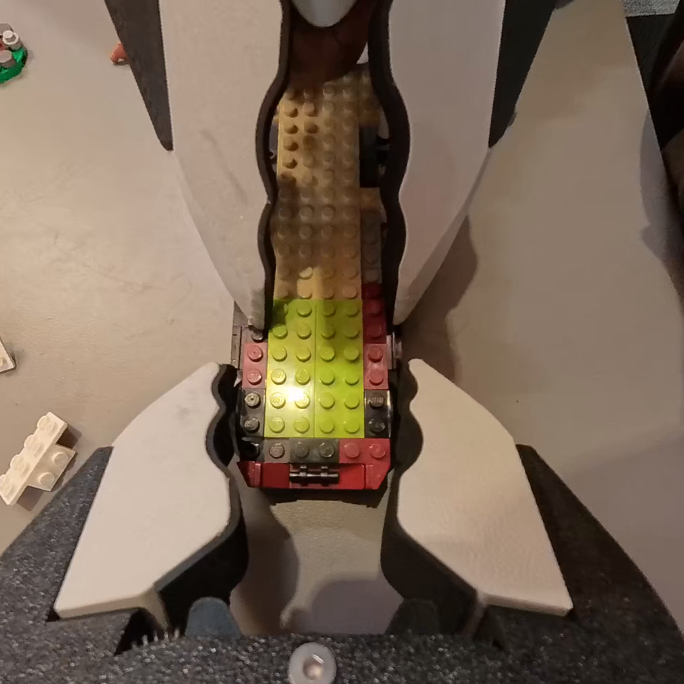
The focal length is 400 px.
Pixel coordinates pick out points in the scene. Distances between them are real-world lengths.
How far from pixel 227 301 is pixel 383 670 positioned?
0.145m

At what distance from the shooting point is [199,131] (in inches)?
4.08

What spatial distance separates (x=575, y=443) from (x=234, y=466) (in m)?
0.127

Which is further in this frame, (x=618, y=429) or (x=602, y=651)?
(x=618, y=429)

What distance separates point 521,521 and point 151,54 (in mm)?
125

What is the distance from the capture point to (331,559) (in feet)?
0.430

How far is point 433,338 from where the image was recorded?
16.6 centimetres

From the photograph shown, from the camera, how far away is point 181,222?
0.594 ft

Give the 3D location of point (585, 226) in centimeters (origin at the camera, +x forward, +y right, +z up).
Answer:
(19.0, 10.4, 4.7)

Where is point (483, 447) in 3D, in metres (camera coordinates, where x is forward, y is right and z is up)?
(0.089, 0.031, -0.024)

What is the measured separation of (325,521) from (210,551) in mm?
81

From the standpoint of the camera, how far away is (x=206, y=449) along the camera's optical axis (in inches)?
3.35

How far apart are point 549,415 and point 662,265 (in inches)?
3.38

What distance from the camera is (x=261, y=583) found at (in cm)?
12.6

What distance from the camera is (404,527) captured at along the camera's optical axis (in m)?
0.069

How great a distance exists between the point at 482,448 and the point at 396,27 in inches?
3.76

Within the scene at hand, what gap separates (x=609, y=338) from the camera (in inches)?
6.68

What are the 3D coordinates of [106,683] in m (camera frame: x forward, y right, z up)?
(0.041, -0.028, -0.041)

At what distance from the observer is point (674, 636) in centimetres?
5.5
